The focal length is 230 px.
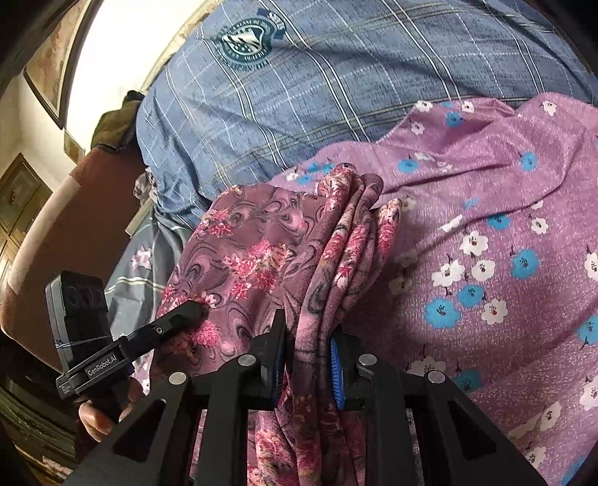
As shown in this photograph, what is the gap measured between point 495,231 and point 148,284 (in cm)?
59.0

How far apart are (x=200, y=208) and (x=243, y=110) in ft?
0.83

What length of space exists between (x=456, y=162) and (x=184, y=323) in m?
0.30

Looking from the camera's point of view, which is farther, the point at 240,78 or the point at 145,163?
the point at 145,163

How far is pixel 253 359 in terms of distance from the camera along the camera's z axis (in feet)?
0.26

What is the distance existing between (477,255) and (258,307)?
17.0cm

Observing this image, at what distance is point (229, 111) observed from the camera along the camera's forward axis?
347 millimetres

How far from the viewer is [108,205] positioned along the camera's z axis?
558mm

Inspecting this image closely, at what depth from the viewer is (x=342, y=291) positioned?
110 mm

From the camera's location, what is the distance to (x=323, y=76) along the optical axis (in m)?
0.26

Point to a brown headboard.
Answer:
(75, 209)

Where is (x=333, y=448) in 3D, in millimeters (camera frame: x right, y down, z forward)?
(14, 87, 75)

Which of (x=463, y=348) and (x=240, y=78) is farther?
(x=240, y=78)

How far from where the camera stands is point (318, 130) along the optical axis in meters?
0.31

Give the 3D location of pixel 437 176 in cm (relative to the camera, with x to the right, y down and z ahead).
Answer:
(13.9, -8.1, 19.9)

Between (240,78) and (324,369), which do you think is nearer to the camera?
(324,369)

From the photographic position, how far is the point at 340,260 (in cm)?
12.1

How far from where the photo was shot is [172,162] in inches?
18.33
